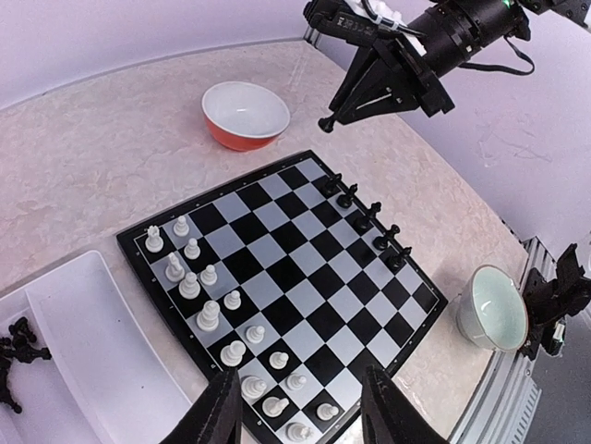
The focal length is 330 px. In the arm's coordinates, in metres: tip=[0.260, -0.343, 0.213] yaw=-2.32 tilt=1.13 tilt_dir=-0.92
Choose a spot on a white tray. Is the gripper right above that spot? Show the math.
White tray: at (105, 390)
Spot straight below the gripper: (222, 412)
Gap right in the picture ≈ -0.105 m
Gap up in the picture ≈ 0.004 m
Picture right, in the arm's axes = (cos(yaw), sin(yaw)) = (cos(-2.32), sin(-2.32)) = (-0.681, -0.732)
Picture up, in the arm's axes = (-sin(yaw), cos(yaw)) = (0.732, -0.681)
Move = gap right × picture right + gap up × picture up = -0.105 × (-0.681, -0.732) + 0.004 × (0.732, -0.681) = (0.074, 0.074) m
Goal = tip + move = (0.260, -0.343) + (0.074, 0.074) = (0.334, -0.269) m
Length of the move = √(0.074² + 0.074²) = 0.105 m
Lined up (within 0.02 m)? 0.105 ≥ 0.02, so no
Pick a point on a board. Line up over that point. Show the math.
Board: at (312, 279)
Spot straight below the gripper: (222, 412)
Gap right in the picture ≈ 0.081 m
Gap up in the picture ≈ 0.137 m
Picture right, in the arm's axes = (cos(yaw), sin(yaw)) = (cos(-2.32), sin(-2.32)) = (-0.681, -0.732)
Picture up, in the arm's axes = (-sin(yaw), cos(yaw)) = (0.732, -0.681)
Move = gap right × picture right + gap up × picture up = 0.081 × (-0.681, -0.732) + 0.137 × (0.732, -0.681) = (0.045, -0.153) m
Goal = tip + move = (0.260, -0.343) + (0.045, -0.153) = (0.305, -0.496) m
Length of the move = √(0.045² + (-0.153)²) = 0.159 m
Lined up to begin with (within 0.02 m)? 0.159 ≥ 0.02, so no
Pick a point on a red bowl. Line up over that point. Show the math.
Red bowl: at (247, 116)
Spot straight below the gripper: (222, 412)
Gap right in the picture ≈ -0.011 m (as if seen from straight overhead; perspective puts the point's pixel right of the landing spot)
Gap up in the picture ≈ 0.373 m
Picture right, in the arm's axes = (cos(yaw), sin(yaw)) = (cos(-2.32), sin(-2.32)) = (-0.681, -0.732)
Picture up, in the arm's axes = (-sin(yaw), cos(yaw)) = (0.732, -0.681)
Move = gap right × picture right + gap up × picture up = -0.011 × (-0.681, -0.732) + 0.373 × (0.732, -0.681) = (0.281, -0.246) m
Goal = tip + move = (0.260, -0.343) + (0.281, -0.246) = (0.541, -0.589) m
Length of the move = √(0.281² + (-0.246)²) = 0.373 m
Lined up to begin with (within 0.02 m)? 0.373 ≥ 0.02, so no
